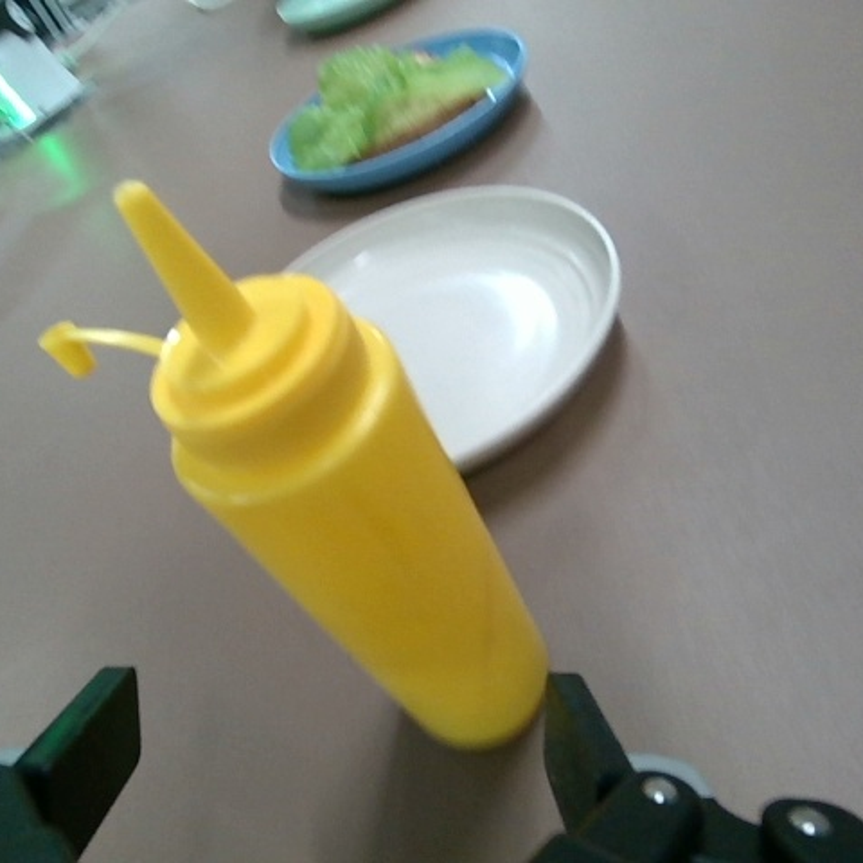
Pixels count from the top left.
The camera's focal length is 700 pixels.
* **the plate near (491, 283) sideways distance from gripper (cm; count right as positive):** 6.1
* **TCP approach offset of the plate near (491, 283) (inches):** 7.9
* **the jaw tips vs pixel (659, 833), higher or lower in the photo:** higher
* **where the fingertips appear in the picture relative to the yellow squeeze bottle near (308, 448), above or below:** below
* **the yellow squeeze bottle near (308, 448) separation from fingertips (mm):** 75
